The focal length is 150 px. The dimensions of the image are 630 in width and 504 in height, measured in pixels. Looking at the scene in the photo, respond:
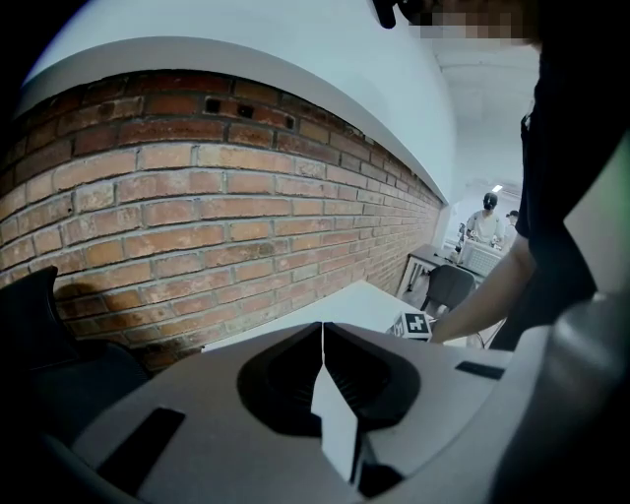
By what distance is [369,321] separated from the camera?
21.79 inches

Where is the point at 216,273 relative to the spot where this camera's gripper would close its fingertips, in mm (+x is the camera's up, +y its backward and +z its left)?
(0, -230, 267)

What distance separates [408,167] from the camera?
82.2cm

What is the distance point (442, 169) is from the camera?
3.321 ft

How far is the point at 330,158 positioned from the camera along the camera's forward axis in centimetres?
44.2

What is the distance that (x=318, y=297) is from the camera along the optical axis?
25.31 inches

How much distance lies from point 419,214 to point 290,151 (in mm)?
1432

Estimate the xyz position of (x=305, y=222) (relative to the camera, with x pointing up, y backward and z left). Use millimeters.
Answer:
(95, -471, 34)

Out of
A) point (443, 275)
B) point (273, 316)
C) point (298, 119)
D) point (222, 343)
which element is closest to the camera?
point (298, 119)

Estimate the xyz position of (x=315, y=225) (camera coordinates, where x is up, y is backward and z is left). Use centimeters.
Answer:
(9.1, -49.9, 0.2)

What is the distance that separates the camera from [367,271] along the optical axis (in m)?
0.873

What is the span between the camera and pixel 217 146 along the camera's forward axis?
0.807 feet

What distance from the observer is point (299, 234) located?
47.0 cm

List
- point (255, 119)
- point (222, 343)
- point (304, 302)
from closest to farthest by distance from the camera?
point (255, 119) → point (222, 343) → point (304, 302)

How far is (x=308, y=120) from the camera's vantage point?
1.136ft

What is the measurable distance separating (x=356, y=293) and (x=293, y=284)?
14.07 inches

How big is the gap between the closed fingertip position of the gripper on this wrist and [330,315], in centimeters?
50.5

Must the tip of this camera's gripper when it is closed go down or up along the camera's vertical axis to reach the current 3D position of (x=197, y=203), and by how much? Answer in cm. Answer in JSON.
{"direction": "up", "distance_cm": 16.1}

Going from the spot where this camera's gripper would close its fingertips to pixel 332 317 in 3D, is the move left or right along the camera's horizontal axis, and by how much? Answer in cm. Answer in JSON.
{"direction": "right", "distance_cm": 5.6}

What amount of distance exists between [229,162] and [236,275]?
28.5cm

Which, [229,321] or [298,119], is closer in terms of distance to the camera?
[298,119]

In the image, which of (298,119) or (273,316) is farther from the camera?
(273,316)

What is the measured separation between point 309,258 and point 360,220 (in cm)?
31.2

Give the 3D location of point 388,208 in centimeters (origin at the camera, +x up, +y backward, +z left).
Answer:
(26.0, -79.8, -42.2)

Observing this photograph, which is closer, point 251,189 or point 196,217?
point 196,217

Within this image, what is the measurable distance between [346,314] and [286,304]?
0.250 metres

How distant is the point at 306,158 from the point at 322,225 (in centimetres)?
22.7
